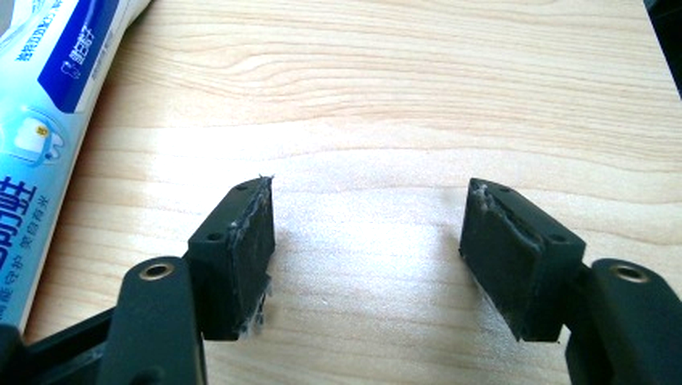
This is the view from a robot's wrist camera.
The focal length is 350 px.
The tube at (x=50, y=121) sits 9 cm from the camera.
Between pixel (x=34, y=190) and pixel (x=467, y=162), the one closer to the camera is pixel (x=34, y=190).
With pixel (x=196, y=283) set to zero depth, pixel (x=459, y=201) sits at 5 cm.
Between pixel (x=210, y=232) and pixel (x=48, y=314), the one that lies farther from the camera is pixel (x=48, y=314).
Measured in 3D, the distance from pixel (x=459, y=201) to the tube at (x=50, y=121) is 12 cm.
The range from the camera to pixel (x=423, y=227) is 11 cm.
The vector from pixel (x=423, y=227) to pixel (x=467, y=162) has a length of 3 cm.
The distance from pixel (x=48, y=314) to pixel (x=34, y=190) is 4 cm.
